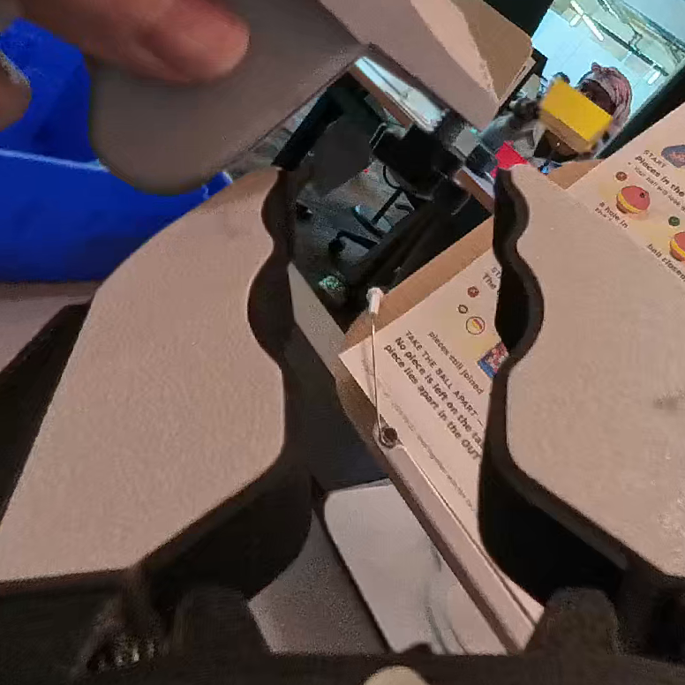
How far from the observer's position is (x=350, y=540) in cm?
48.4

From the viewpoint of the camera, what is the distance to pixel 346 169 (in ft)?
9.507

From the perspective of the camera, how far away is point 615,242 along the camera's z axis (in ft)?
0.331

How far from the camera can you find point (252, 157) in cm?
278.8
